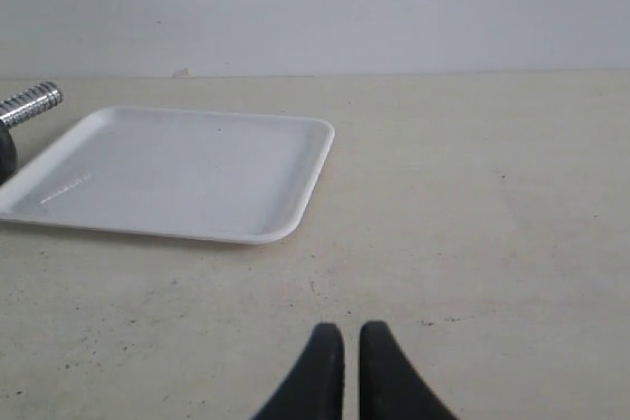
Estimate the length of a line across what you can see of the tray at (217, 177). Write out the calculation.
Real span ~ 26.2 cm
Opposite edges: (28, 165), (315, 183)
Span in pixels = sqrt((315 - 28)**2 + (183 - 165)**2) = 288 px
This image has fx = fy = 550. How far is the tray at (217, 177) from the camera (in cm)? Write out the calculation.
Depth = focal length * real span / span in pixels = 550 * 26.2 / 288 = 50.0 cm
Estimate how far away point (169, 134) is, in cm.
55.3
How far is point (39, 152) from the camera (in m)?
0.532
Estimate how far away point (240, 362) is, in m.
0.325
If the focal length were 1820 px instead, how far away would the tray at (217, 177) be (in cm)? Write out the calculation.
Depth = focal length * real span / span in pixels = 1820 * 26.2 / 288 = 165.6 cm
